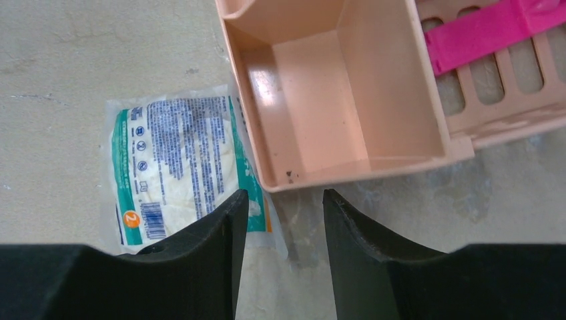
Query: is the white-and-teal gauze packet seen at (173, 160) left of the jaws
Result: yes
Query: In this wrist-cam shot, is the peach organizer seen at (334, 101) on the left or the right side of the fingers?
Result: right
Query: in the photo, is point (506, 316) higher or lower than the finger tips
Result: lower
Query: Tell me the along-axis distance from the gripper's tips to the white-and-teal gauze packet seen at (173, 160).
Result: 2.1 cm
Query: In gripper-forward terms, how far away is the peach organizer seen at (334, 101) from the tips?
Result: 5.4 cm
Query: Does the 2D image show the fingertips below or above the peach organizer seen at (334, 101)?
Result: below
